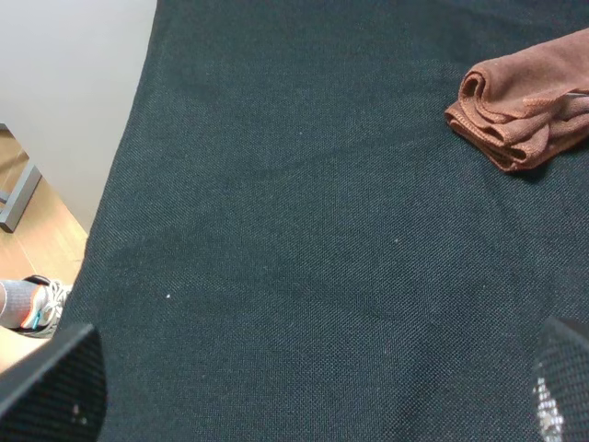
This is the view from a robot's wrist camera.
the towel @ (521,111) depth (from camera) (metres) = 0.41
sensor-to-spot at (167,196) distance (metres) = 0.44
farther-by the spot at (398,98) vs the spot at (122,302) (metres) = 0.09
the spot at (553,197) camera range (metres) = 0.41
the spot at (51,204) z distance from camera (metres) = 1.54
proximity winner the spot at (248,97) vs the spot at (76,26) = spot at (248,97)
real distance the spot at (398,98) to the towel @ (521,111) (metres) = 0.11
